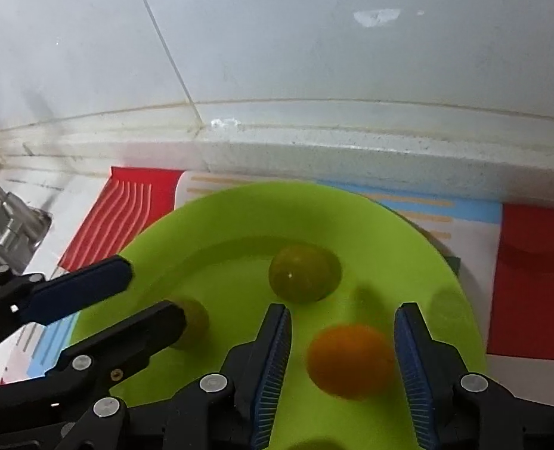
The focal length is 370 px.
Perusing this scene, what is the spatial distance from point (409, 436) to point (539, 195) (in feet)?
0.43

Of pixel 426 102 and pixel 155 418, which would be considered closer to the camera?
pixel 155 418

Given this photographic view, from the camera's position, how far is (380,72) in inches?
6.21

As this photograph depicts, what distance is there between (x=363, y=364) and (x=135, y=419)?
0.09 m

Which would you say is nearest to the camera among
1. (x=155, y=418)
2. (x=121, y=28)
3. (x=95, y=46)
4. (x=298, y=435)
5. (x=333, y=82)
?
(x=155, y=418)

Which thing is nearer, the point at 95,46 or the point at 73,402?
the point at 73,402

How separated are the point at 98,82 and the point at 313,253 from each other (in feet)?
0.70

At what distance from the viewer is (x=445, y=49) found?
0.438ft

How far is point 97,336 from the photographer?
0.377ft

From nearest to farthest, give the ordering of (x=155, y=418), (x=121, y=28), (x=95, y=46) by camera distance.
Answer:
1. (x=155, y=418)
2. (x=121, y=28)
3. (x=95, y=46)

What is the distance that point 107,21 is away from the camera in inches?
7.64

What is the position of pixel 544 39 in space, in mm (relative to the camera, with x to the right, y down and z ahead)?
(105, -77, 105)

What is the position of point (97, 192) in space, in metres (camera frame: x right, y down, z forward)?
(-0.173, -0.029, 0.322)

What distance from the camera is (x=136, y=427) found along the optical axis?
0.07 metres

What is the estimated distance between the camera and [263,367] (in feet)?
0.29

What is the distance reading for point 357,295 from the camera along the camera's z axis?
0.553 ft

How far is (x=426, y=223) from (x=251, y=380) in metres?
0.13

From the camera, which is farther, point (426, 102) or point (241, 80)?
point (241, 80)

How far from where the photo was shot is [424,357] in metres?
0.08

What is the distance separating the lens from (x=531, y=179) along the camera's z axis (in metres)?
0.15

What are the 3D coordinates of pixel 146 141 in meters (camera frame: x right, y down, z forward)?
(-0.100, -0.061, 0.261)

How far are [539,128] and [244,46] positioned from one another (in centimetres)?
15.6

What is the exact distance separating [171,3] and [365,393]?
0.689 feet
